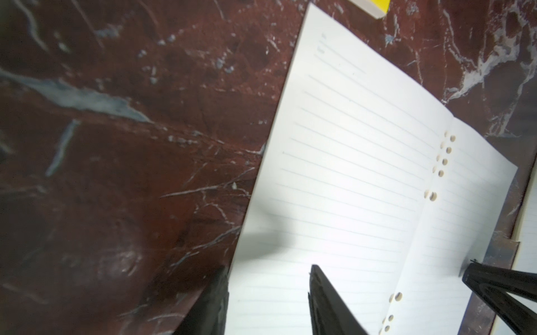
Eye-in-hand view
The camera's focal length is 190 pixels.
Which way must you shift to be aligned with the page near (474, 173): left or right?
right
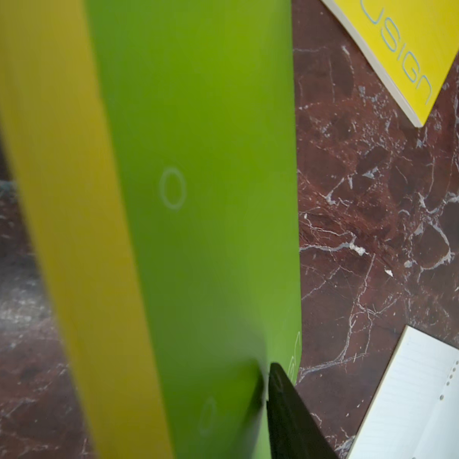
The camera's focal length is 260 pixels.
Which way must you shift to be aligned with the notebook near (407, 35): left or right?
right
